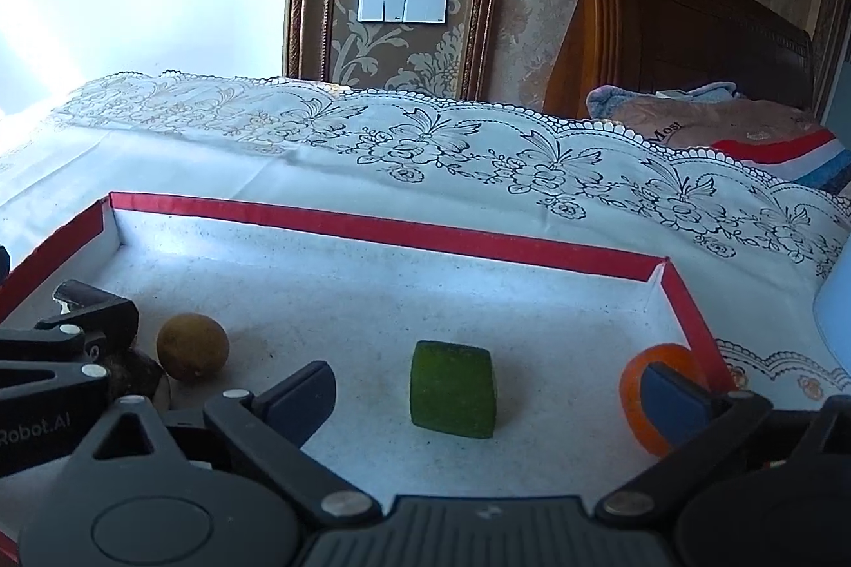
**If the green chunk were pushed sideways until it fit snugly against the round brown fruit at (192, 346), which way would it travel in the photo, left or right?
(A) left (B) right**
(A)

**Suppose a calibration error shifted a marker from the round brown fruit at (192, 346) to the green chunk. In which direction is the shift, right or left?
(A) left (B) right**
(B)

